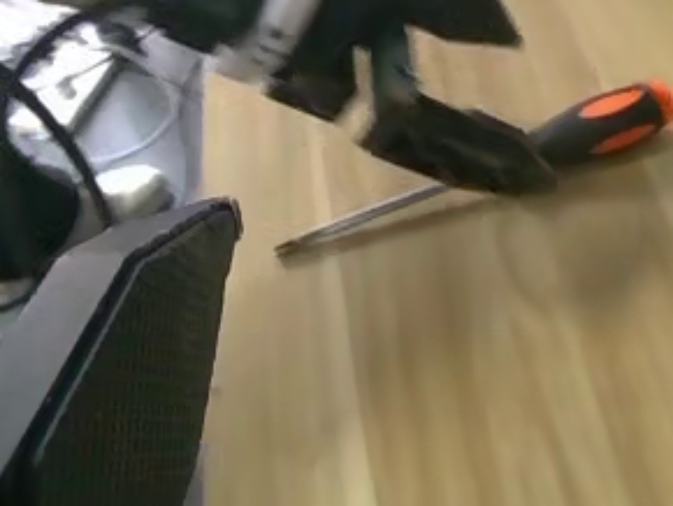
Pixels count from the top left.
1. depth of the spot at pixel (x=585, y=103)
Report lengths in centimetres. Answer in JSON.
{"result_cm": 36.3}
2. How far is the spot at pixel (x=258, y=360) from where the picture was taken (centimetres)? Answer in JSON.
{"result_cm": 33.2}
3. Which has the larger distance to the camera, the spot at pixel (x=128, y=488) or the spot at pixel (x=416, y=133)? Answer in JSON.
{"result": "spot at pixel (x=416, y=133)"}
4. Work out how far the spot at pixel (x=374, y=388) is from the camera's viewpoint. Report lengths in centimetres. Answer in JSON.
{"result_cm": 31.6}
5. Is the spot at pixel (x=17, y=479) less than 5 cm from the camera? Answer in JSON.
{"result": false}
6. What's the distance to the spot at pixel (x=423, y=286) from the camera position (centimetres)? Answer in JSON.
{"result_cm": 34.1}
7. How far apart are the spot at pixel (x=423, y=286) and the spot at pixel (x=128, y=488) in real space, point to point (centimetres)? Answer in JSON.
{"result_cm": 26.5}
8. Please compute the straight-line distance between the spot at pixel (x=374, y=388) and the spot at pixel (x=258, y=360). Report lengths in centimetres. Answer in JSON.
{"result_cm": 4.3}
